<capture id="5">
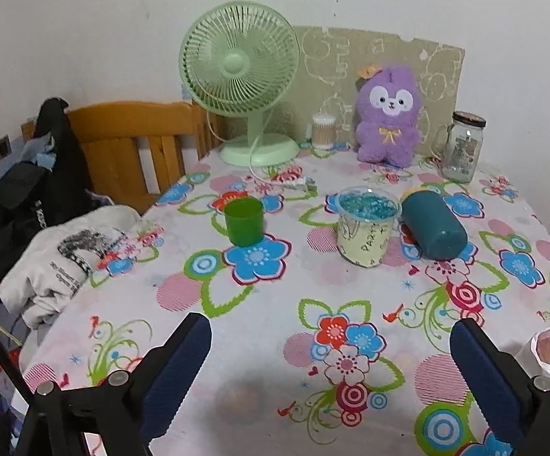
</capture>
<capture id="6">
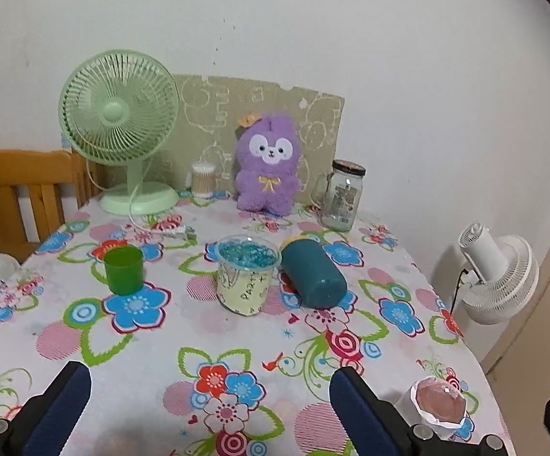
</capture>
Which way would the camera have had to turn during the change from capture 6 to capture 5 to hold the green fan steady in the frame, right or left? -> right
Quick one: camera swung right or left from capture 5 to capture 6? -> right
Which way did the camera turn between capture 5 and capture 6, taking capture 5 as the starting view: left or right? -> right
